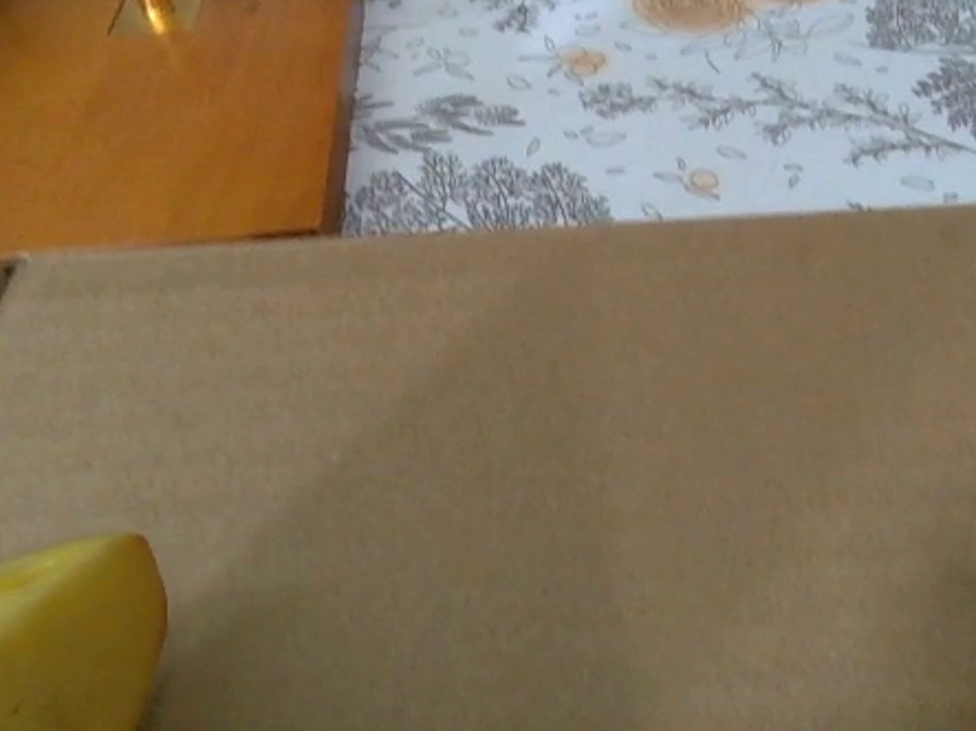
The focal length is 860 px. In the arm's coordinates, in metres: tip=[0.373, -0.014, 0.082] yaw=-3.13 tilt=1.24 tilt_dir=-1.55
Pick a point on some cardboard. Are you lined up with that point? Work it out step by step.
Cardboard: pixel (648, 498)
Going straight down, the gripper lands at: (591, 621)
Gap right in the picture: about 0.007 m
Gap up in the picture: about 0.016 m
Picture right, in the arm's axes = (cos(yaw), sin(yaw)) = (cos(-3.13), sin(-3.13)) = (-1.000, -0.012)
Picture up, in the arm's axes = (-sin(yaw), cos(yaw)) = (0.012, -1.000)
Move = gap right * picture right + gap up * picture up = 0.007 * (-1.000, -0.012) + 0.016 * (0.012, -1.000) = (-0.007, -0.016) m
New position = tip + move = (0.373, -0.014) + (-0.007, -0.016) = (0.366, -0.030) m
Length of the move = sqrt((-0.007)^2 + (-0.016)^2) = 0.017 m
Lined up (within 0.02 m)? 0.017 < 0.02, so yes
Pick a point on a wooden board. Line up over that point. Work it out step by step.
Wooden board: pixel (56, 131)
Going straight down, the gripper lands at: (591, 621)
Gap right in the picture: about -0.140 m
Gap up in the picture: about 0.144 m
Picture right, in the arm's axes = (cos(yaw), sin(yaw)) = (cos(-3.13), sin(-3.13)) = (-1.000, -0.012)
Picture up, in the arm's axes = (-sin(yaw), cos(yaw)) = (0.012, -1.000)
Move = gap right * picture right + gap up * picture up = -0.140 * (-1.000, -0.012) + 0.144 * (0.012, -1.000) = (0.142, -0.142) m
New position = tip + move = (0.373, -0.014) + (0.142, -0.142) = (0.515, -0.156) m
Length of the move = sqrt(0.142^2 + (-0.142)^2) = 0.201 m
Lined up before the move (within 0.02 m)? 0.201 >= 0.02, so no
